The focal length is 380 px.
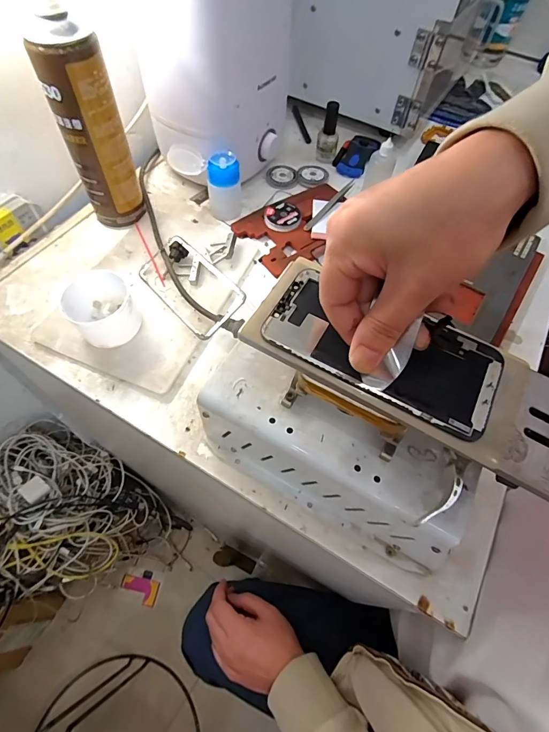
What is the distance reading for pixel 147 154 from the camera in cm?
57.6

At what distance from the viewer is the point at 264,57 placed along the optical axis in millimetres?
437

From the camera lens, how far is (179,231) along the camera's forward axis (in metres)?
0.485

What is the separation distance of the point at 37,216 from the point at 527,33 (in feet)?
3.196

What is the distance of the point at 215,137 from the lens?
470 mm

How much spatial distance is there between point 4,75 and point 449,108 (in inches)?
26.88

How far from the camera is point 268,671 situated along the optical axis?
0.429m

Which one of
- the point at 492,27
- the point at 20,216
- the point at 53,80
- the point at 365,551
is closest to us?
the point at 365,551

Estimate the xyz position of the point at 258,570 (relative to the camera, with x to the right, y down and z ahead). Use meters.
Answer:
(-0.040, 0.521, 0.955)

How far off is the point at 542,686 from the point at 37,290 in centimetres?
54.8

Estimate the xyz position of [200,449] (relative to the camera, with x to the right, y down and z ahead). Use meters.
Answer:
(-0.069, 0.078, 0.353)

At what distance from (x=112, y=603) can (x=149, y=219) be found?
0.905 meters

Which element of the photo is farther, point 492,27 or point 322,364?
point 492,27

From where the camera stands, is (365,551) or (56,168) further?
(56,168)

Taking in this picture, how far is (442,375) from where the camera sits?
0.753 feet

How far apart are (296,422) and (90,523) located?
0.705 meters

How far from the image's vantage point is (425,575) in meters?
0.308

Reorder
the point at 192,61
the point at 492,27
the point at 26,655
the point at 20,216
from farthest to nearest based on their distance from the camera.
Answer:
1. the point at 26,655
2. the point at 492,27
3. the point at 20,216
4. the point at 192,61

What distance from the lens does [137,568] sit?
0.950 m

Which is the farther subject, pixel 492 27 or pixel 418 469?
pixel 492 27

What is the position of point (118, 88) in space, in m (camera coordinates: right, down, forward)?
(-0.208, -0.369, 0.499)

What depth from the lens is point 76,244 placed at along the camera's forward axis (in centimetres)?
47.9

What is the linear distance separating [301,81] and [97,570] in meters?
1.011
